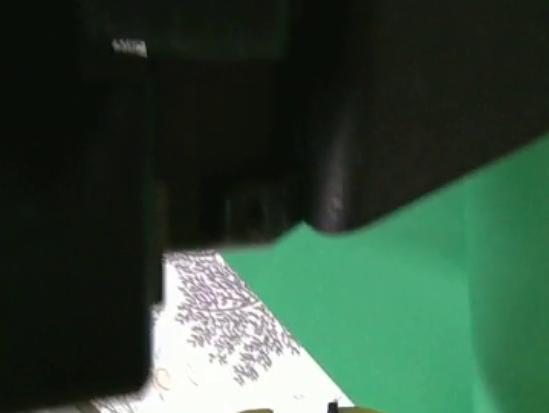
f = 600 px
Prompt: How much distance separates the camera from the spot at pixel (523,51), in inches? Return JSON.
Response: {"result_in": 2.9}

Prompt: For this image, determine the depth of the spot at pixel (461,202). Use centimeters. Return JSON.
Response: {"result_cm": 13.1}

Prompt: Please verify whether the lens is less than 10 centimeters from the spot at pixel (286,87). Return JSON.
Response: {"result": true}

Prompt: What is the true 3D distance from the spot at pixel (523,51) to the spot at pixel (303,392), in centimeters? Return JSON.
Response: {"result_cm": 11.8}

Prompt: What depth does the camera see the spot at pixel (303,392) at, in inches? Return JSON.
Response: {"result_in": 6.5}

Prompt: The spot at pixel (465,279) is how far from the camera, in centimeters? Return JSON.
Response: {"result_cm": 13.3}

